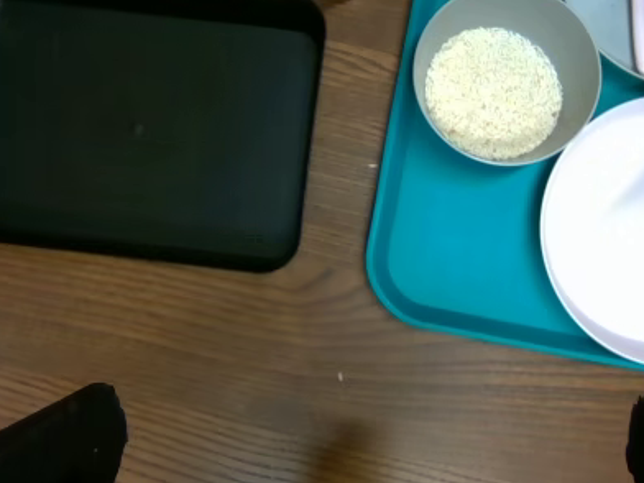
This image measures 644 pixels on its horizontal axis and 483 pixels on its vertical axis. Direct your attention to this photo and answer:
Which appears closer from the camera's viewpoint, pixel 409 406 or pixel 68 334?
pixel 409 406

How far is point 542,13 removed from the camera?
33.9cm

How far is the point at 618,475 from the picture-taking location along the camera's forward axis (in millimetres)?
359

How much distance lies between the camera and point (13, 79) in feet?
1.344

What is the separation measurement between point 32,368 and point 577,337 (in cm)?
38.7

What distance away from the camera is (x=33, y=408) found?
0.403 m

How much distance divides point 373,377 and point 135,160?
23.1cm

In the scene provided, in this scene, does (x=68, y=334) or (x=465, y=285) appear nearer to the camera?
(x=465, y=285)

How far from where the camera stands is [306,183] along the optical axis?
384 mm

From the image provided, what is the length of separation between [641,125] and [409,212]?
0.175 meters

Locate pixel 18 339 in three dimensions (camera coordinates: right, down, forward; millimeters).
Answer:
(-215, 69, 406)

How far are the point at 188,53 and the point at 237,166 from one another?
9.2cm

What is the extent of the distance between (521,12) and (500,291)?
193mm

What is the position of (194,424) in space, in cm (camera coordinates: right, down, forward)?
(-8.8, 12.9, 39.1)

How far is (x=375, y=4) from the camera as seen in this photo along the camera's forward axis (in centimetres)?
38.6

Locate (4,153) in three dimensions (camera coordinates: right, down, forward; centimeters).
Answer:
(-22.9, -6.4, 40.9)

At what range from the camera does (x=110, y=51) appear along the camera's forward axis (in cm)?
40.3

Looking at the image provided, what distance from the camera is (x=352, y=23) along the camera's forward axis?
38.7cm

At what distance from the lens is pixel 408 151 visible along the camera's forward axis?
14.84 inches

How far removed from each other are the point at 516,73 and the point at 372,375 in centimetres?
23.7
